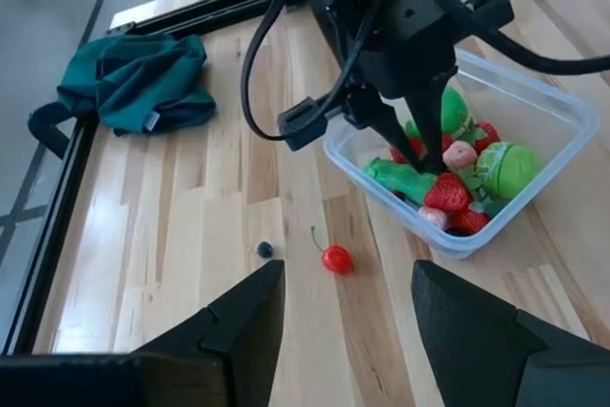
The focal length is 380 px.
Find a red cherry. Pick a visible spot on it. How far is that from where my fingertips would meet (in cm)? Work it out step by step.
Where the fingertips would meet: pixel (357, 280), depth ~ 11.0 cm
Red cherry: pixel (337, 260), depth ~ 33.3 cm
Ahead = object depth - fingertip depth = 33.3 - 11.0 = 22.3 cm
Right of the fingertips ~ 0.3 cm
Down from the fingertips ~ 2.1 cm
Straight-line distance = sqrt(ahead**2 + right**2 + down**2) = sqrt(22.3**2 + 0.3**2 + 2.1**2) = 22.4 cm
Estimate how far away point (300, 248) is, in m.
0.36
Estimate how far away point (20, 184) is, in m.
1.91
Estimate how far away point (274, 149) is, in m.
0.44
